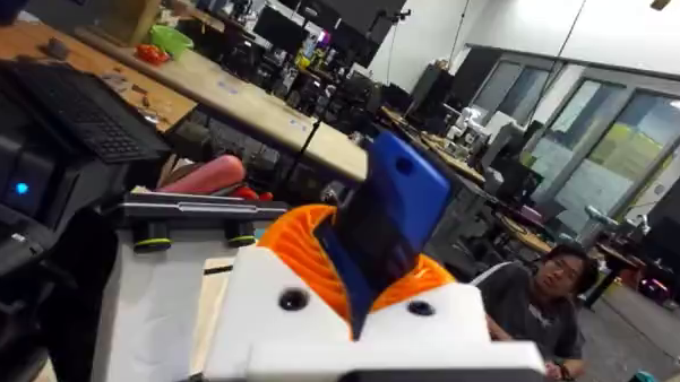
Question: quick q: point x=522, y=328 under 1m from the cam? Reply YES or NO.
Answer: NO

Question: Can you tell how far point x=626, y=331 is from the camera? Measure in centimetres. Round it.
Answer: That's 447cm.

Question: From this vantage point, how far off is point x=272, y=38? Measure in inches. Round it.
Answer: Maybe 186in.

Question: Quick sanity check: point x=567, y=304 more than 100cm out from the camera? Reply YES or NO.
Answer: YES

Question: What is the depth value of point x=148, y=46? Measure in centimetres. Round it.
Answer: Roughly 225cm.

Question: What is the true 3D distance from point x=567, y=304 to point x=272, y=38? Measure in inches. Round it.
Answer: Looks like 160in.

